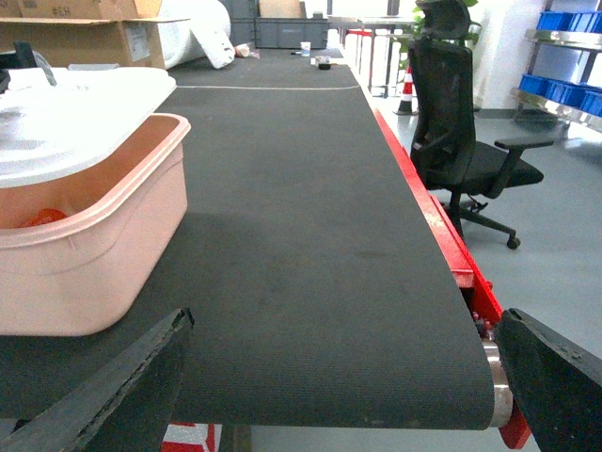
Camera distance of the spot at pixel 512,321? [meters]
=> The camera is 0.092 m from the spot at pixel 512,321.
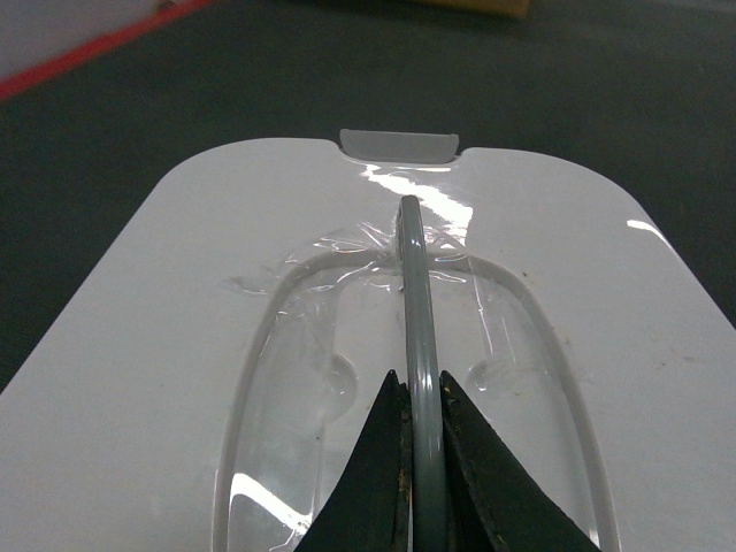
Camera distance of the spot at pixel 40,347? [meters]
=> The camera is 0.135 m from the spot at pixel 40,347.
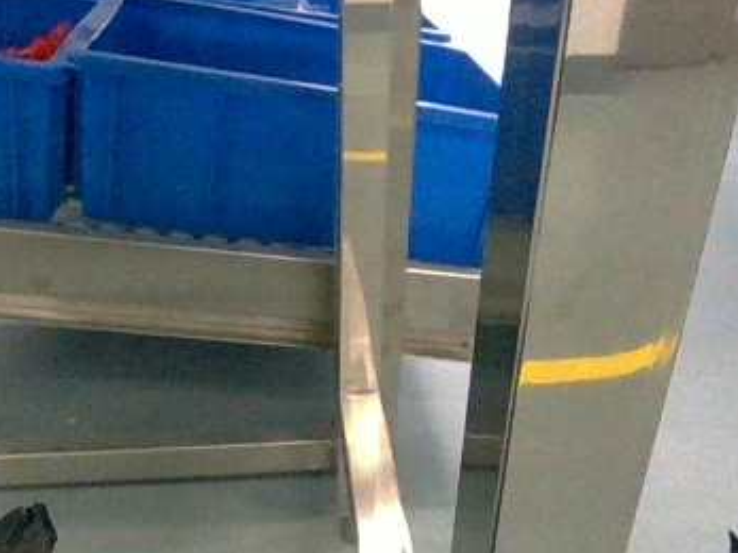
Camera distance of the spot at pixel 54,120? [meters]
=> The camera is 0.824 m from the spot at pixel 54,120.
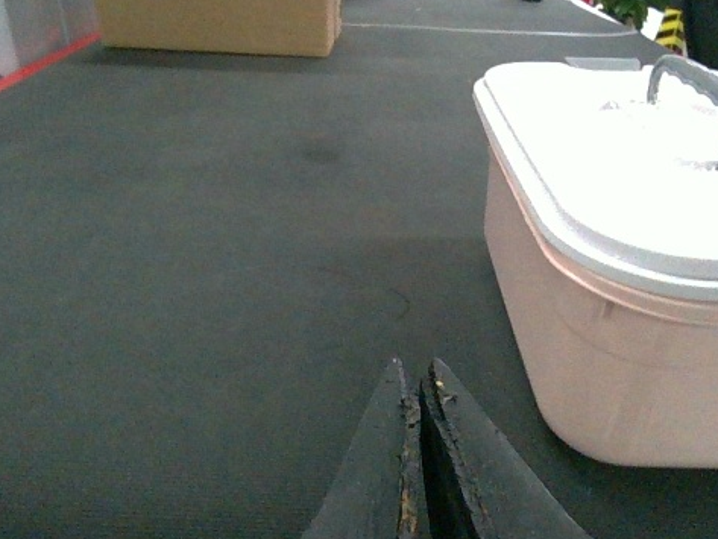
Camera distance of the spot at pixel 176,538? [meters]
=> The camera is 0.338 m from the spot at pixel 176,538.
